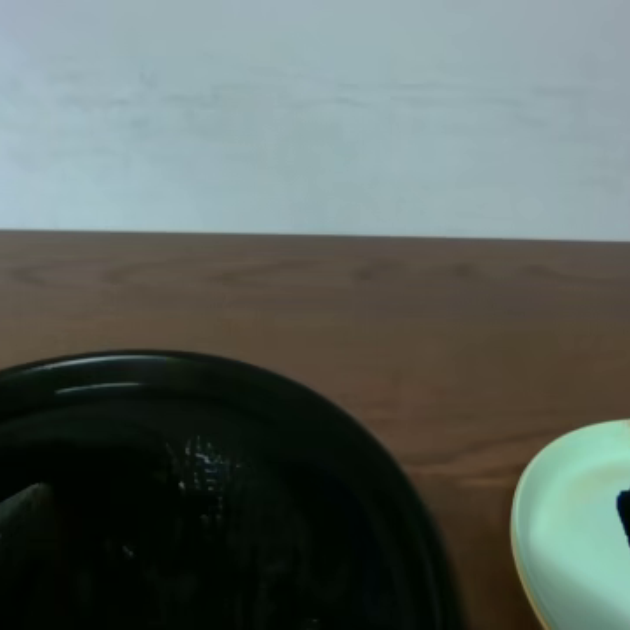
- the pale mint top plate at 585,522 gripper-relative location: right: 0.132 m, down: 0.149 m and forward: 0.150 m
